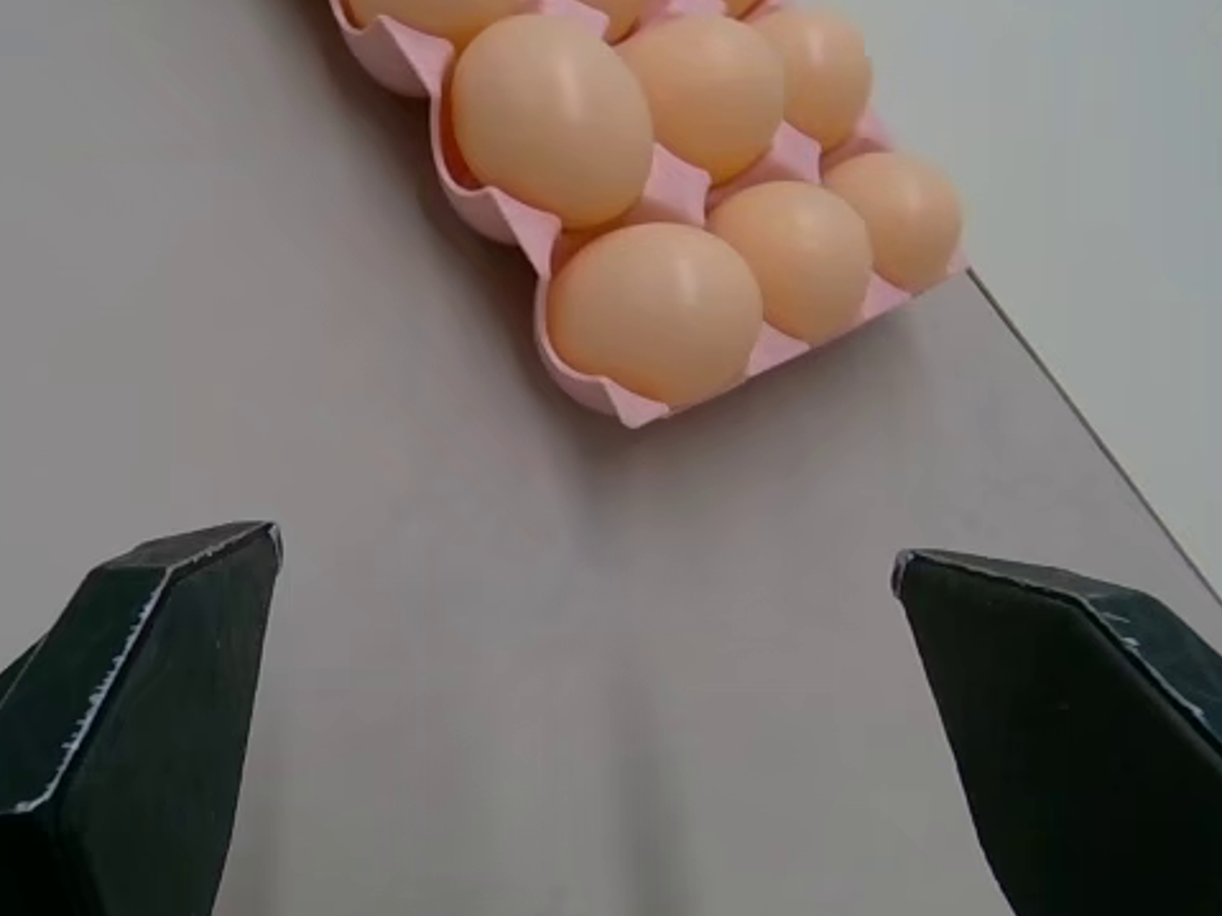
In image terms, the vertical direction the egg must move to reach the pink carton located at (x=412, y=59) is up.
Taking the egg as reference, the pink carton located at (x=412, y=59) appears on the left side in the photo.
